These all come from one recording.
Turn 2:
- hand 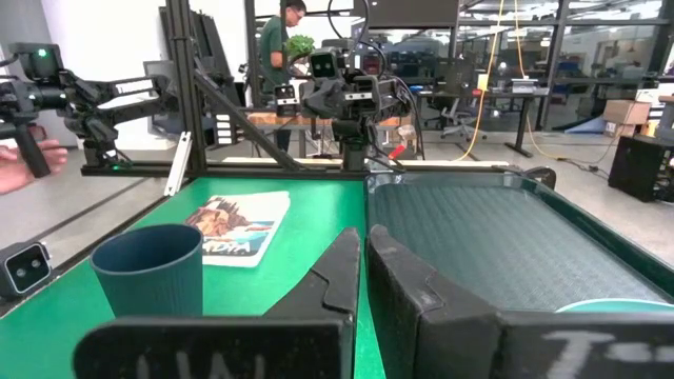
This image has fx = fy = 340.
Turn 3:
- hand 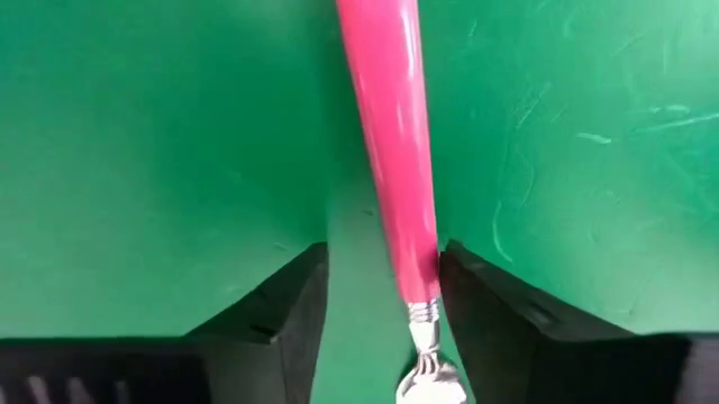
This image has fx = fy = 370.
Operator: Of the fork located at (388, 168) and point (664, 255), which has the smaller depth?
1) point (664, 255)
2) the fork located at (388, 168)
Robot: 2) the fork located at (388, 168)
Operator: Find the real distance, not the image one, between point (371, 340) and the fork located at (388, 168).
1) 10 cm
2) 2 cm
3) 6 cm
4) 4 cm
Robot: 3) 6 cm
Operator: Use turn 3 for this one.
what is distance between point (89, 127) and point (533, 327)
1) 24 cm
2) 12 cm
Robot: 2) 12 cm
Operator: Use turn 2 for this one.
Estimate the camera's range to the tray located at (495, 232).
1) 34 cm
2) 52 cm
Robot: 2) 52 cm
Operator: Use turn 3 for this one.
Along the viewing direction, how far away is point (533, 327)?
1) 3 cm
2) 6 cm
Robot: 2) 6 cm
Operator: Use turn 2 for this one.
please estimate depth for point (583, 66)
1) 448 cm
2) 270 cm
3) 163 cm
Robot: 1) 448 cm
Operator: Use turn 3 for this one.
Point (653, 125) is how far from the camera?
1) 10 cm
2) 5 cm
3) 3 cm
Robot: 1) 10 cm
